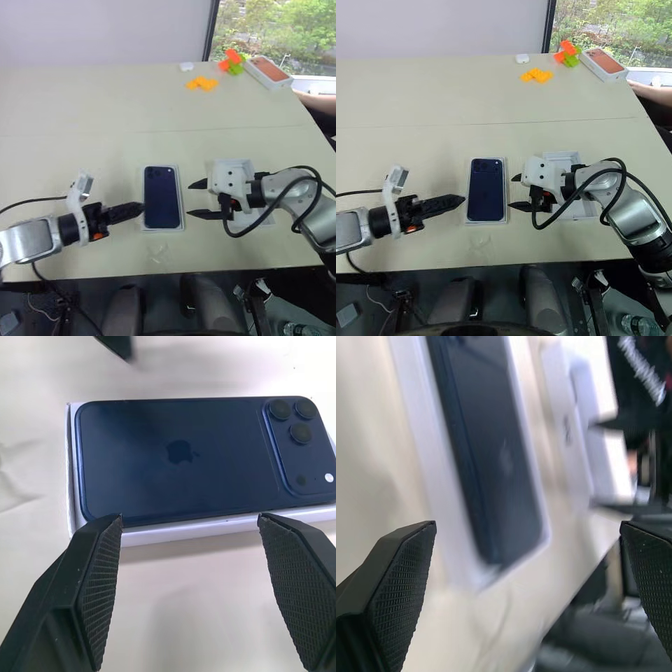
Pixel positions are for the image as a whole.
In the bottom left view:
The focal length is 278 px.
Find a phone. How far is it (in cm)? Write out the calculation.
Position in the image: (184, 458)
Edges: (77, 465), (333, 453)
Size in pixels = √((333 - 77)² + (465 - 453)²) = 256 px
Real size ≈ 15.2 cm
Distance = focal length × real size / size in pixels = 278 × 15.2 / 256 = 16.5 cm
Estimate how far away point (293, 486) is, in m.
0.16
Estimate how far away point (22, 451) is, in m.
0.17
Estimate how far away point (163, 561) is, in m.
0.15
